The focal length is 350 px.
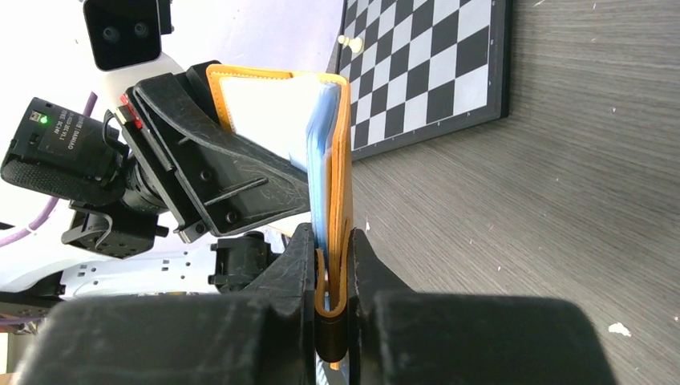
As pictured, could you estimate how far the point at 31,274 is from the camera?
1.227ft

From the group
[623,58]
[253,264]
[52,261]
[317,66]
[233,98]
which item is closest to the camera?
[233,98]

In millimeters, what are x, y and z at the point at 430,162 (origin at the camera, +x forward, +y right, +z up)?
(357, 91, 32)

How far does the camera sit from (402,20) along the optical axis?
0.407m

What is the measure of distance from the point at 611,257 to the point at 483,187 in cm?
10.8

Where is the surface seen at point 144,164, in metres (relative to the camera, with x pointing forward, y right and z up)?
(0.205, -0.117, 0.017)

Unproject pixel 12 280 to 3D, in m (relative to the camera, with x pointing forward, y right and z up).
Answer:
(0.374, -0.359, -0.094)

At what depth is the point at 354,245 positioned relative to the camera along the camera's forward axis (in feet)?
0.374

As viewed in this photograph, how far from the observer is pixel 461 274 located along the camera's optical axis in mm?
298

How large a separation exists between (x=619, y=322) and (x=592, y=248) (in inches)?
1.69

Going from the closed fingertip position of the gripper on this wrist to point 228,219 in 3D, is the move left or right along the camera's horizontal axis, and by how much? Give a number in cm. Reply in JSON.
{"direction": "left", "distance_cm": 6.4}

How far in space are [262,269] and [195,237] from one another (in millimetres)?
291

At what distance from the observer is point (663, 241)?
0.184 metres

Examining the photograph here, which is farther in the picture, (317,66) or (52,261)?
(317,66)

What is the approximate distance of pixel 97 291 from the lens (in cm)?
42.5

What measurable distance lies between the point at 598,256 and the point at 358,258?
0.187m

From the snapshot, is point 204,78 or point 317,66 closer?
point 204,78

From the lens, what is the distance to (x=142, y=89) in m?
0.185

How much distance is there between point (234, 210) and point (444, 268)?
0.200 meters

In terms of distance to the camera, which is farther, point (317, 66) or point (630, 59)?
point (317, 66)

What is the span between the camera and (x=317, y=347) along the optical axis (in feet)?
0.317

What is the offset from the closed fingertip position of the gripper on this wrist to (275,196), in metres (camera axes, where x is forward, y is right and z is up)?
(0.041, -0.033, 0.015)

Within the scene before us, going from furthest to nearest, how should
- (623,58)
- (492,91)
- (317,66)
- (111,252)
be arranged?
1. (317,66)
2. (111,252)
3. (492,91)
4. (623,58)

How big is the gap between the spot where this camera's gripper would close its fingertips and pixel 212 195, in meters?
0.092

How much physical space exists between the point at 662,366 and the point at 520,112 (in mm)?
182

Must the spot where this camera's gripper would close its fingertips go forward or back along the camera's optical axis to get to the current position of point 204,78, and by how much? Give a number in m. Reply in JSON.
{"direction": "forward", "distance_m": 0.057}

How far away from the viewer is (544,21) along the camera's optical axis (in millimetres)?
266
